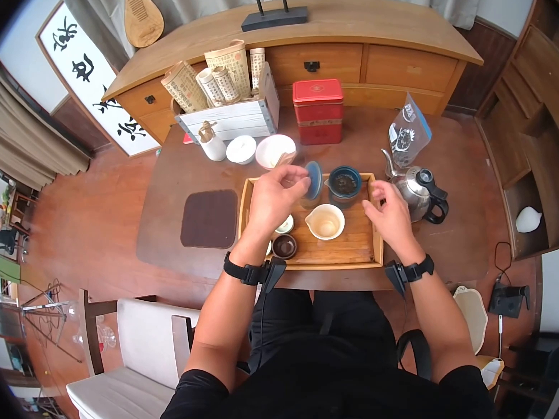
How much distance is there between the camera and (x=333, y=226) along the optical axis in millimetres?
539

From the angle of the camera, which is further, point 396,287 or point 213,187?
point 213,187

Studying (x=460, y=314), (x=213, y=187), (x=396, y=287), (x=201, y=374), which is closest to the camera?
(x=201, y=374)

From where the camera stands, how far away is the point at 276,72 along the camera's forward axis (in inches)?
28.34

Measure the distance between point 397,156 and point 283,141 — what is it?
33.8cm

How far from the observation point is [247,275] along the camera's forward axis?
348 millimetres

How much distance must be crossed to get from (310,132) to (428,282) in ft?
1.616

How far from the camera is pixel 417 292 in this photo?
34.3cm

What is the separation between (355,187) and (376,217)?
116mm

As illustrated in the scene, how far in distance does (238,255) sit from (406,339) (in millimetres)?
532

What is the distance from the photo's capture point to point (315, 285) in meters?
0.548

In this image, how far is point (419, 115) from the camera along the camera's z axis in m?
0.426

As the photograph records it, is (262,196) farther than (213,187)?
No

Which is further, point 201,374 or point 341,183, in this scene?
point 341,183

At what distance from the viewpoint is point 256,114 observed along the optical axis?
587mm

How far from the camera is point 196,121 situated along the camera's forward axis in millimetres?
614

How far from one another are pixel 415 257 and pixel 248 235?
0.301m

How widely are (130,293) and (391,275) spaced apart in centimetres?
164.6

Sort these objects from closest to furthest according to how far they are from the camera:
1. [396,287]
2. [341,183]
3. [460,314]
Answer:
[460,314], [396,287], [341,183]

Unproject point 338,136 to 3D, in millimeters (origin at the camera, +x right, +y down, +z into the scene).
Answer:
(171, -217, 614)

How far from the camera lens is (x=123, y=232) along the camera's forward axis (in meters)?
1.483

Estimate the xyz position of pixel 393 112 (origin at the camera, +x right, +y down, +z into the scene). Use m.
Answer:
(0.362, -0.316, 0.598)

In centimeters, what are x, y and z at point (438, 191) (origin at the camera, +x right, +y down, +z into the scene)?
(34.6, -3.9, 39.3)
